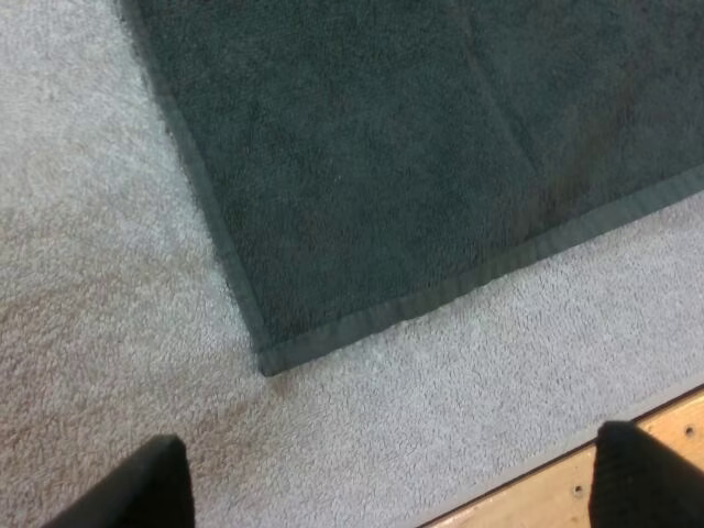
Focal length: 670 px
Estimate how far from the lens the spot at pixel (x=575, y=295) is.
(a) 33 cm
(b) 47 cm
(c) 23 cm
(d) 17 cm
(a) 33 cm
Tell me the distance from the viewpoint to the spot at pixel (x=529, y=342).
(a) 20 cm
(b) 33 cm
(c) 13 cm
(b) 33 cm
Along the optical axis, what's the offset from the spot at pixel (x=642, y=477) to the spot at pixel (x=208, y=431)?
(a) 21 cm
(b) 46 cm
(a) 21 cm
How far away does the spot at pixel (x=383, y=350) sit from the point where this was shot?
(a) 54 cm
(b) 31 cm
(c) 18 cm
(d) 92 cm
(b) 31 cm
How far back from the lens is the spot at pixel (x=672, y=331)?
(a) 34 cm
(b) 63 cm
(a) 34 cm
